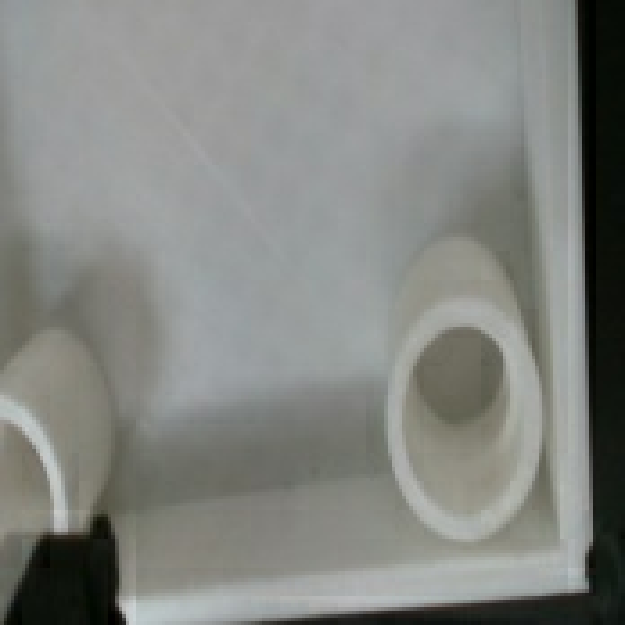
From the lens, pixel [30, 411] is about 13.9 cm away.
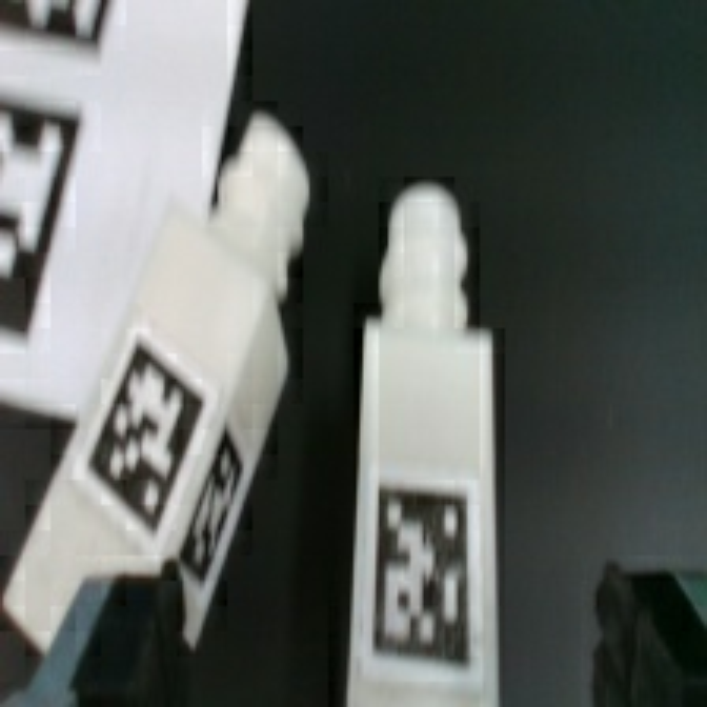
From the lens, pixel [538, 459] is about 13.8 cm away.
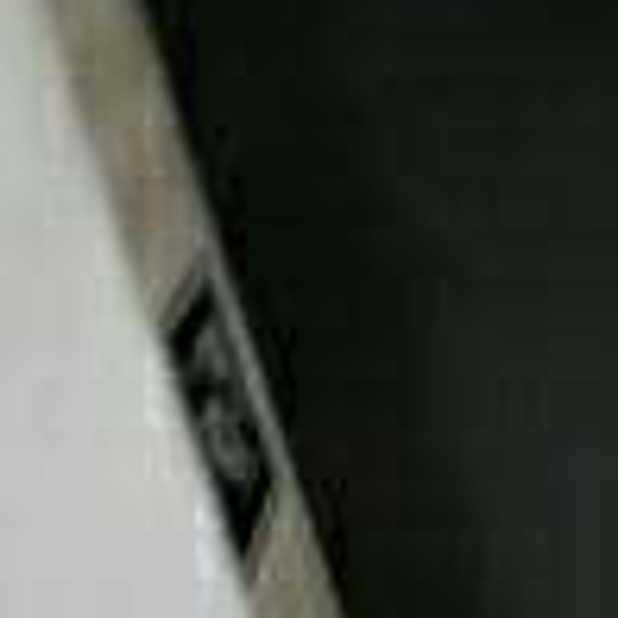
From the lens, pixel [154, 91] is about 15.3 cm away.
